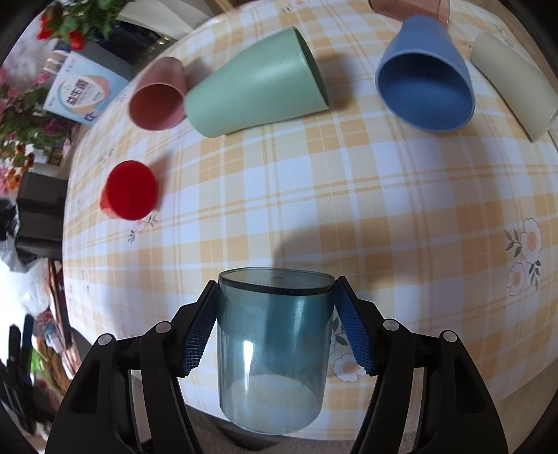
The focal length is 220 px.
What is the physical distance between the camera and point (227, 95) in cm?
12.8

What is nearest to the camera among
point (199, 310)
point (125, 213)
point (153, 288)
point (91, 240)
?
point (199, 310)

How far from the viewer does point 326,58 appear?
0.16 meters

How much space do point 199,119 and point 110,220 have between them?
235 mm

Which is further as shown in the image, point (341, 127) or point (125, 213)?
point (125, 213)

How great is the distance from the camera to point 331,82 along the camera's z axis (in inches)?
6.06

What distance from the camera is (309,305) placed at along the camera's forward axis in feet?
0.30

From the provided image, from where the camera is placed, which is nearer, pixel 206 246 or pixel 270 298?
pixel 270 298

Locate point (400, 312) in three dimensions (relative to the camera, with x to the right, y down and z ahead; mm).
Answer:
(85, 55, 121)

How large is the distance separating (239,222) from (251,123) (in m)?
0.08

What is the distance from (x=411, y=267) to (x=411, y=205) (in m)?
0.04

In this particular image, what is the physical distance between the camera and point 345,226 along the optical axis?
0.14 meters

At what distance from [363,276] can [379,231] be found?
1.26 inches

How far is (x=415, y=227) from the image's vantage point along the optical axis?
0.12 metres

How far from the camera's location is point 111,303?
247 mm

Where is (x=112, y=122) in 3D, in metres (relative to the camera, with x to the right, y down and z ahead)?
(-0.356, -0.240, 0.324)

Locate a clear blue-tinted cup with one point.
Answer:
(272, 349)

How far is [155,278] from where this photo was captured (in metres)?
0.20
